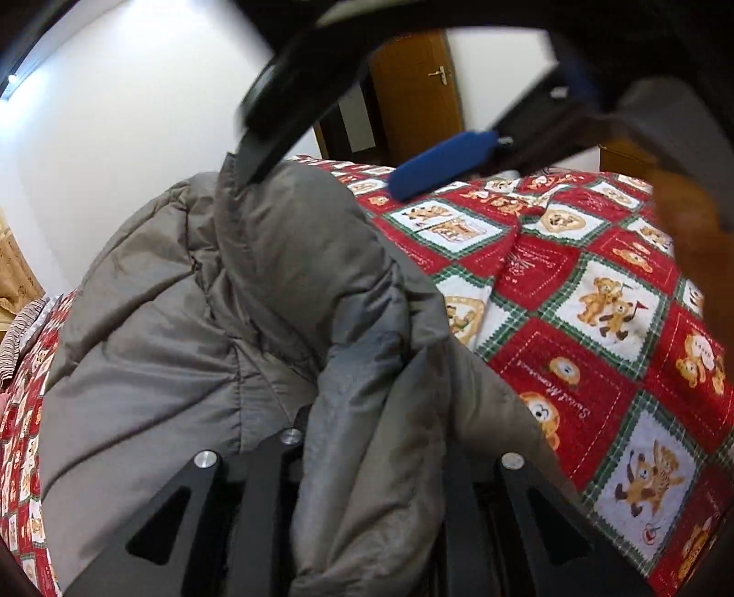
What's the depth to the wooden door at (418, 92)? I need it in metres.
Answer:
1.728
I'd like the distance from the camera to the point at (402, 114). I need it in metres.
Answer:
2.047
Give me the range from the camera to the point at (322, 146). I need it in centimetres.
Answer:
203.1
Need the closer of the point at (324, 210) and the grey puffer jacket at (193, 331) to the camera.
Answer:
point at (324, 210)
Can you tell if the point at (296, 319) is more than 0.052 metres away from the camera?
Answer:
yep
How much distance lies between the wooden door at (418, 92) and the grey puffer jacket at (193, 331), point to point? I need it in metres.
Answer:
2.473
